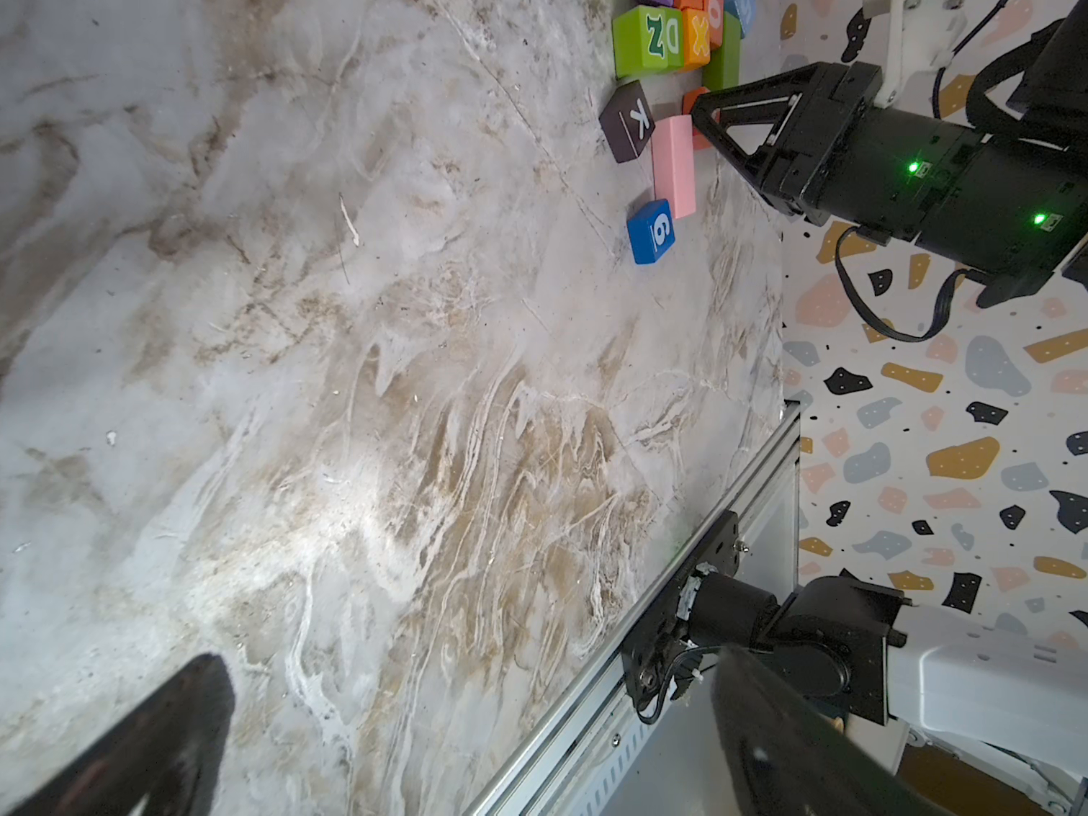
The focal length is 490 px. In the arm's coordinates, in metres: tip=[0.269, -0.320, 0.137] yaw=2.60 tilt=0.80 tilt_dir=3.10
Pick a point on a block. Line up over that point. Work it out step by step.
Block: at (649, 226)
Where the gripper would land: (258, 515)
Error right in the image ≈ 0.239 m
Error up in the image ≈ 0.129 m
Image right, in the arm's axes = (cos(yaw), sin(yaw)) = (cos(2.60), sin(2.60)) = (-0.857, 0.516)
Image up, in the arm's axes = (-sin(yaw), cos(yaw)) = (-0.516, -0.857)
Move = error right × image right + error up × image up = 0.239 × (-0.857, 0.516) + 0.129 × (-0.516, -0.857) = (-0.271, 0.013) m
New position = tip + move = (0.269, -0.320) + (-0.271, 0.013) = (-0.002, -0.307) m
Distance to move = √((-0.271)² + 0.013²) = 0.271 m
Already lined up (within 0.02 m)? 0.271 ≥ 0.02, so no
